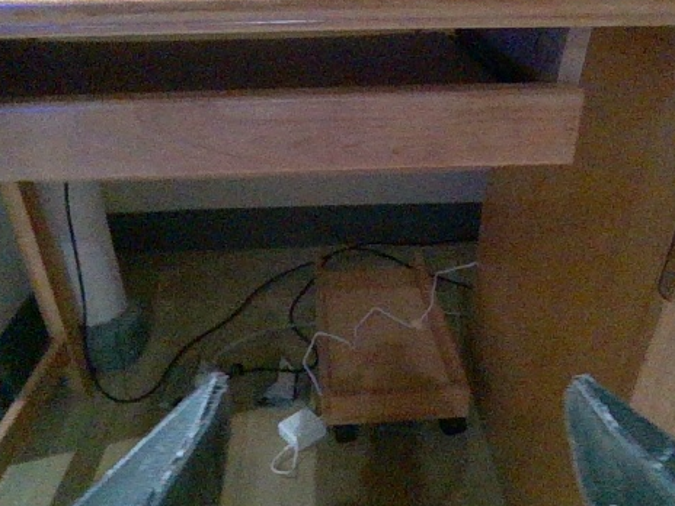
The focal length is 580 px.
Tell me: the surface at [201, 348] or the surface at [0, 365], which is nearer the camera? the surface at [0, 365]
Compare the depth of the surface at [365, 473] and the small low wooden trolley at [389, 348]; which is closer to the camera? the surface at [365, 473]
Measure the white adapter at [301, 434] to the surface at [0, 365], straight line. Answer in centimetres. about 56.0 centimetres
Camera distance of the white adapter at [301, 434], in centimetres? about 104.4 centimetres
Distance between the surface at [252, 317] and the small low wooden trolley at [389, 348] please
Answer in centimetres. about 36.0 centimetres
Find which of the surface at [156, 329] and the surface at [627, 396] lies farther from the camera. the surface at [156, 329]
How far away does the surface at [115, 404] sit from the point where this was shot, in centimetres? about 113.7 centimetres
